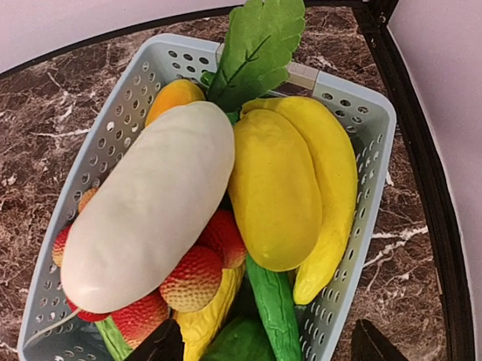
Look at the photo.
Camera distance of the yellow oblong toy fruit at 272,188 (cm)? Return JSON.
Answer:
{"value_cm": 16.2}
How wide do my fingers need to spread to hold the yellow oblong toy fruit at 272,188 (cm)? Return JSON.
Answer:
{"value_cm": 5.1}
